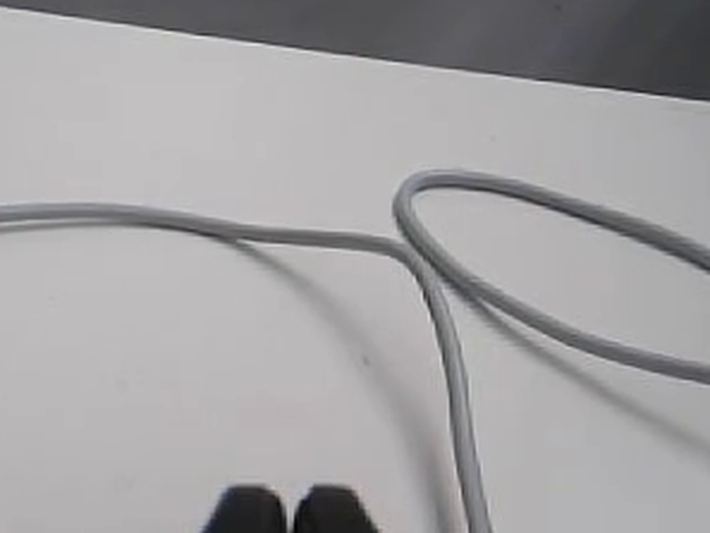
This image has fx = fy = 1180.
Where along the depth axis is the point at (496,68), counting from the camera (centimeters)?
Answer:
128.7 centimeters
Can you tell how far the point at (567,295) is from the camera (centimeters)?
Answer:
50.4 centimeters
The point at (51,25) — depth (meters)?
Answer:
0.684 meters
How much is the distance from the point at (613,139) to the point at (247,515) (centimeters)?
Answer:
55.5 centimeters
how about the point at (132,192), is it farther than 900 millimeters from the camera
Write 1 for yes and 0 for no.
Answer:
0
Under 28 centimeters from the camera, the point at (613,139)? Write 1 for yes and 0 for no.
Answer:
0
